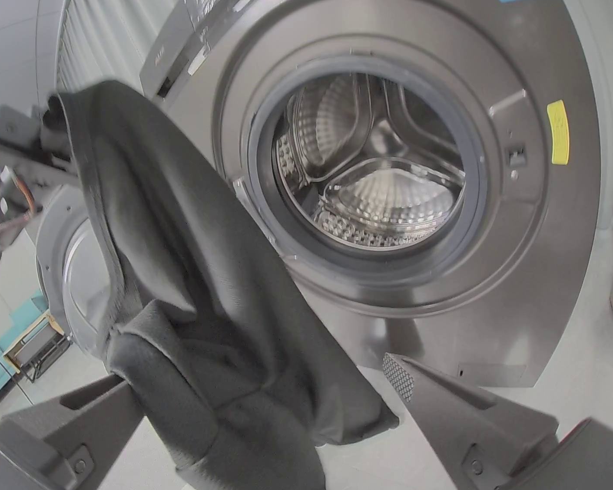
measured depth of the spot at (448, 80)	168 millimeters
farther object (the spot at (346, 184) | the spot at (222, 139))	the spot at (346, 184)
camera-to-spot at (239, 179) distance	379 millimeters
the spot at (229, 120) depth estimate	312 millimeters
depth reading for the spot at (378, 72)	189 millimeters
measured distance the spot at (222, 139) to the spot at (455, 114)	332 millimeters
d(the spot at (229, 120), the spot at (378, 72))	231 millimeters
